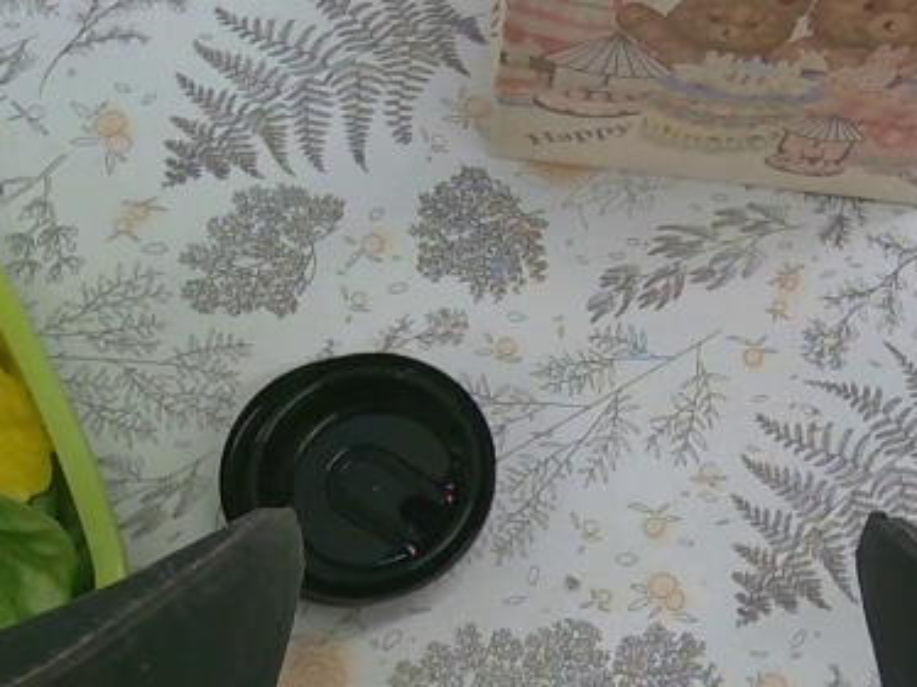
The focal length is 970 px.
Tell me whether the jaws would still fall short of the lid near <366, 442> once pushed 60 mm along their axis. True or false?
True
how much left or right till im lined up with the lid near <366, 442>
81 mm to the left
